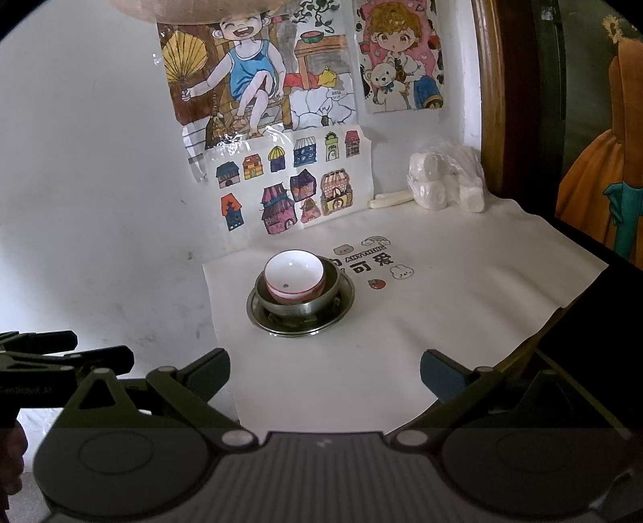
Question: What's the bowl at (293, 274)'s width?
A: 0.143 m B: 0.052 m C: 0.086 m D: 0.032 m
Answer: C

